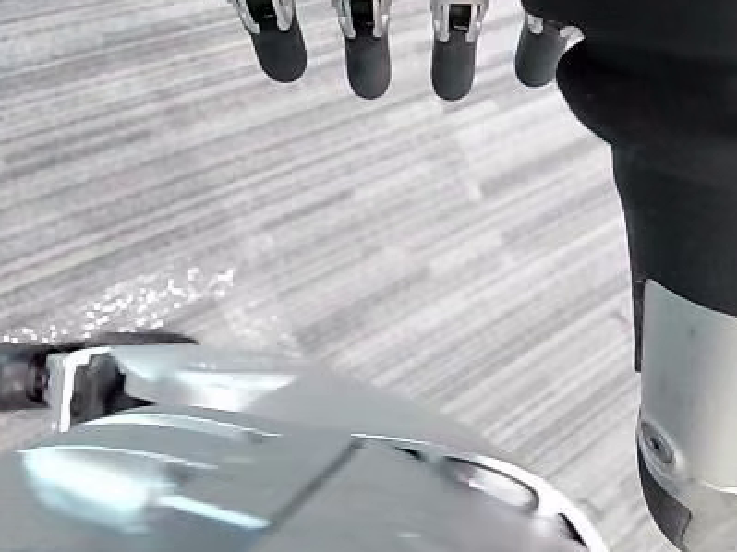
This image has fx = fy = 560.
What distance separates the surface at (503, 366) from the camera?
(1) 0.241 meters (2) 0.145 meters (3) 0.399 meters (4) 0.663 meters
4

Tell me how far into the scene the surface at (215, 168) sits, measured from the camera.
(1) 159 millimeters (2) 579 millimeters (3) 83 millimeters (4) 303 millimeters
2

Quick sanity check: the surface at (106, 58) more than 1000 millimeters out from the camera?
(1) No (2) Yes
1

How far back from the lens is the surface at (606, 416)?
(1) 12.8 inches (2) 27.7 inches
2

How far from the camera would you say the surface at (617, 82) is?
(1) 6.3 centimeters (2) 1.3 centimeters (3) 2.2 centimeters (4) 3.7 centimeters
1

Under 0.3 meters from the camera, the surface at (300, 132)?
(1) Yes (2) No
2

